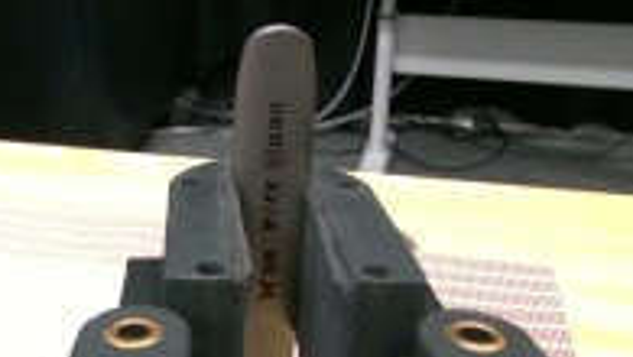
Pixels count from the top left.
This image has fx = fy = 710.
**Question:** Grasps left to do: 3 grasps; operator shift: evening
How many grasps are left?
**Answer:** There are 3 grasps left to do.

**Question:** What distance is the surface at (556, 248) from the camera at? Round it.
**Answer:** 40 centimeters

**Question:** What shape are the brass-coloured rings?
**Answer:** Round

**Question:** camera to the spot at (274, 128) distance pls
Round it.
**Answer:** 10 centimeters

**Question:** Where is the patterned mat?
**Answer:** The patterned mat is on the table.

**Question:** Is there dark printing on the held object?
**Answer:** Yes, there is dark printing along the held object.

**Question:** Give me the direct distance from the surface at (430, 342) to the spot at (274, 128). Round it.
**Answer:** 4 centimeters

